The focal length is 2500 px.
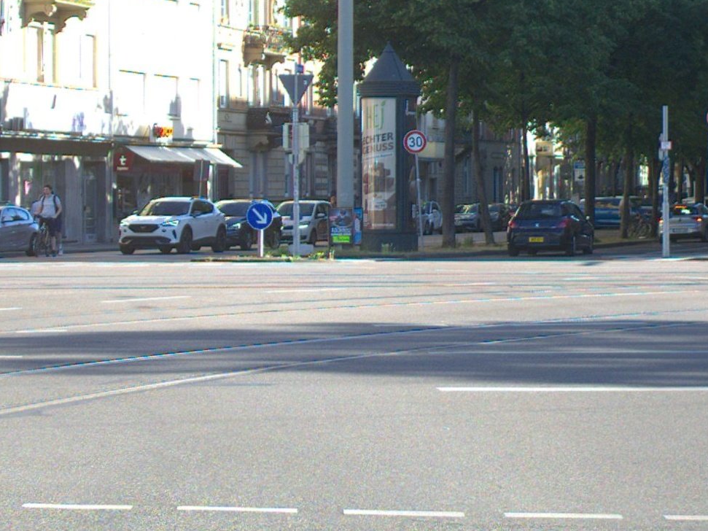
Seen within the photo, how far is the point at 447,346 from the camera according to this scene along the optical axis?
826 inches

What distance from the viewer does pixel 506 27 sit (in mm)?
68641

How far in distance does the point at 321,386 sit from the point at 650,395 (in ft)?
7.32

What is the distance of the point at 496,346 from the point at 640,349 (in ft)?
3.97

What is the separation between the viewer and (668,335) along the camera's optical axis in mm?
22501

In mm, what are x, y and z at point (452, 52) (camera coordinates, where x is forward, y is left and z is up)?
(70706, -2785, 6001)

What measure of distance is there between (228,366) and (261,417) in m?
3.85

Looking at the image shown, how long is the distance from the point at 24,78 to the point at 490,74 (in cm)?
1500

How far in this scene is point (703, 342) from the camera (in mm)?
21591

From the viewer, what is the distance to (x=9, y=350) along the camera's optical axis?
20.3 m

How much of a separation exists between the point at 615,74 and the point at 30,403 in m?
60.5

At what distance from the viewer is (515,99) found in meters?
77.0

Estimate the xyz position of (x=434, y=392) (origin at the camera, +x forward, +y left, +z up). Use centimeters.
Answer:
(1690, -55, -85)

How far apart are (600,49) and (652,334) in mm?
47431

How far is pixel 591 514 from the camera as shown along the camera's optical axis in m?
11.1

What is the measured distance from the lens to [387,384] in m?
17.6

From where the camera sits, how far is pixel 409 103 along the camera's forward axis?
65.0 m

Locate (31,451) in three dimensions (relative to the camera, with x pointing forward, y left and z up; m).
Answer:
(13.02, 1.68, -0.96)
